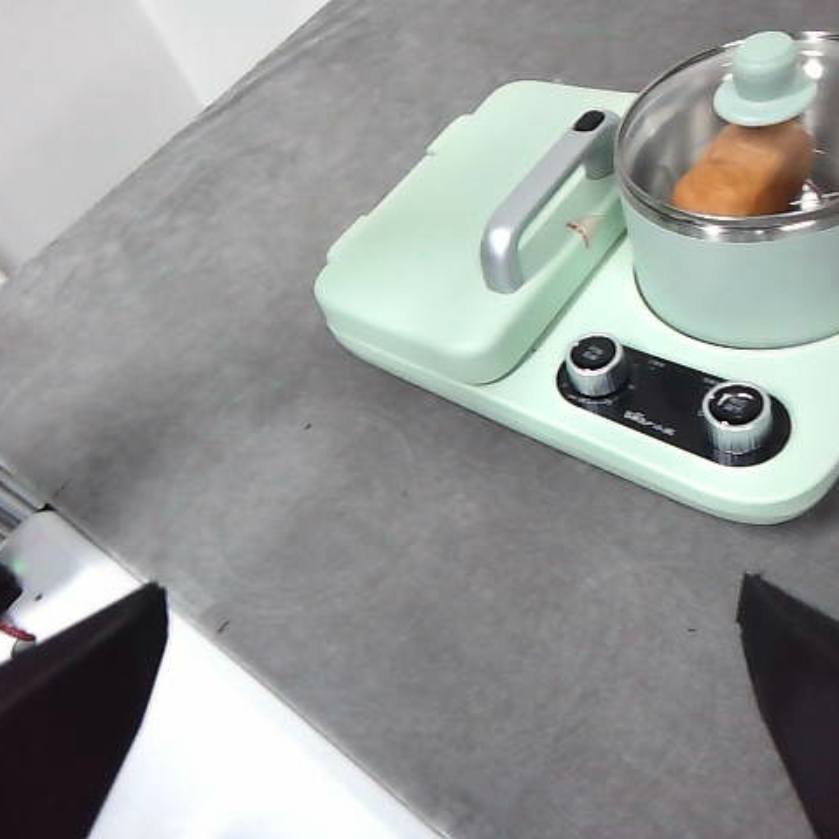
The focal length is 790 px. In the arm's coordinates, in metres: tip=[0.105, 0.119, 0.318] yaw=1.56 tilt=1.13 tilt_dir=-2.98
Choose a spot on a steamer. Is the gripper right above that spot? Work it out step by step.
Steamer: pixel (769, 229)
Going straight down, the gripper lands: below the picture
Error right in the picture ≈ 0.102 m
Error up in the picture ≈ 0.254 m
Picture right, in the arm's axes = (cos(yaw), sin(yaw)) = (cos(1.56), sin(1.56)) = (0.011, 1.000)
Picture up, in the arm's axes = (-sin(yaw), cos(yaw)) = (-1.000, 0.011)
Move = error right × picture right + error up × picture up = 0.102 × (0.011, 1.000) + 0.254 × (-1.000, 0.011) = (-0.253, 0.105) m
Target = tip + move = (0.105, 0.119) + (-0.253, 0.105) = (-0.148, 0.224) m
Distance to move = √((-0.253)² + 0.105²) = 0.274 m
Lined up (within 0.02 m)? 0.274 ≥ 0.02, so no
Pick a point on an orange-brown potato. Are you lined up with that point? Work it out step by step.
Orange-brown potato: pixel (741, 170)
Going straight down, the gripper lands: below the picture
Error right in the picture ≈ 0.101 m
Error up in the picture ≈ 0.305 m
Picture right, in the arm's axes = (cos(yaw), sin(yaw)) = (cos(1.56), sin(1.56)) = (0.011, 1.000)
Picture up, in the arm's axes = (-sin(yaw), cos(yaw)) = (-1.000, 0.011)
Move = error right × picture right + error up × picture up = 0.101 × (0.011, 1.000) + 0.305 × (-1.000, 0.011) = (-0.304, 0.104) m
Target = tip + move = (0.105, 0.119) + (-0.304, 0.104) = (-0.199, 0.223) m
Distance to move = √((-0.304)² + 0.104²) = 0.321 m
Lined up (within 0.02 m)? 0.321 ≥ 0.02, so no
